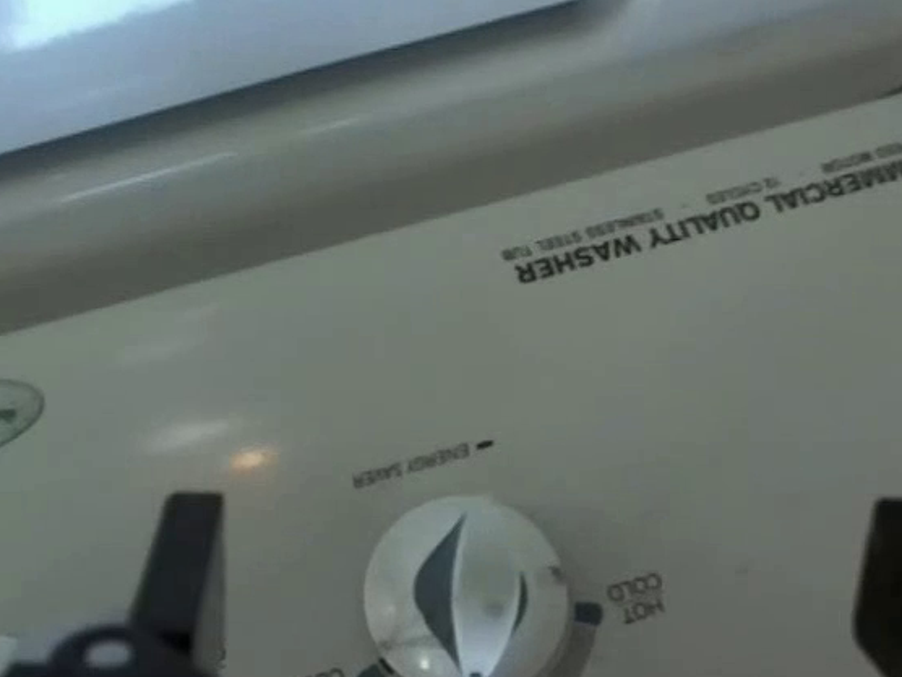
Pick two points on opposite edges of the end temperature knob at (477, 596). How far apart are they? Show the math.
True span: about 3.9 cm
Edge pixels: (365, 624), (563, 575)
Span in pixels = sqrt((563 - 365)^2 + (624 - 575)^2) = 204 px
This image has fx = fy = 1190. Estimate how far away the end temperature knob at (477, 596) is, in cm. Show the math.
Depth = focal length * true span / span in pixels = 1190 * 3.9 / 204 = 22.8 cm
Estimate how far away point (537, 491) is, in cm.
24.1
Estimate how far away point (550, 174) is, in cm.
28.9
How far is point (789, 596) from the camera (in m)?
0.24
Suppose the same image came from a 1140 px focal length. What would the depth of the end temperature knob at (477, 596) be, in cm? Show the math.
Depth = focal length * true span / span in pixels = 1140 * 3.9 / 204 = 21.8 cm
